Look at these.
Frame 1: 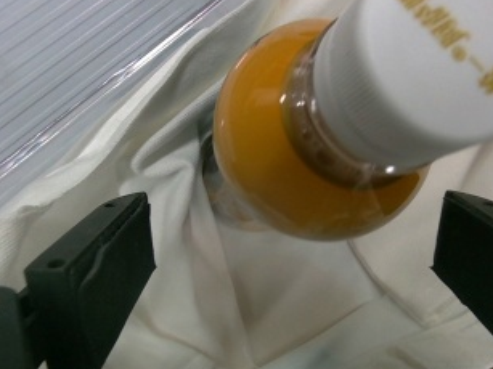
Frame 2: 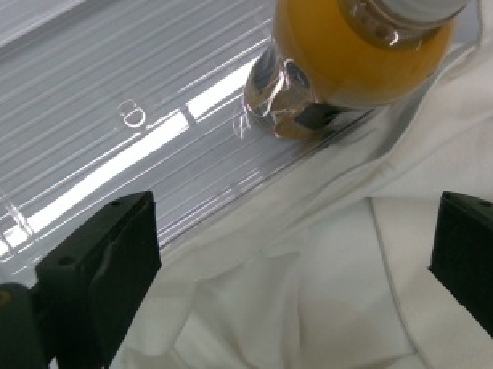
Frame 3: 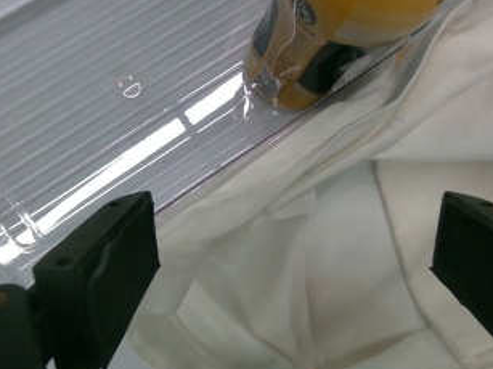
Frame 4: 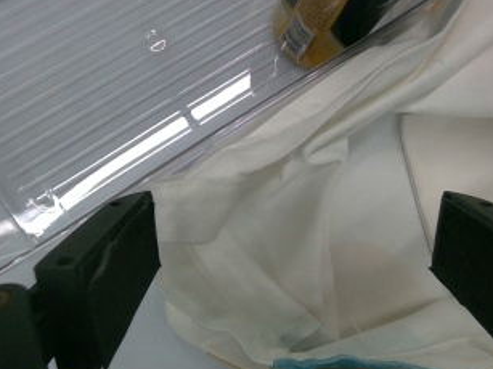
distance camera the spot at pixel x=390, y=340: 18.5 cm.
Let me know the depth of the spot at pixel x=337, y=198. 23.3 cm.
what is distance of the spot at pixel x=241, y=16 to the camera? 22.5 cm.
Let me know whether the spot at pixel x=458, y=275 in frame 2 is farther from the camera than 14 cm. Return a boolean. False
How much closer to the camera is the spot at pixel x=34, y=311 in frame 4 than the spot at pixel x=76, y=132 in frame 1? 13.3 cm.
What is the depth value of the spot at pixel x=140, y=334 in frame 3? 15.9 cm.
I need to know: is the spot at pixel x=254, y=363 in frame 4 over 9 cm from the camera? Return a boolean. True
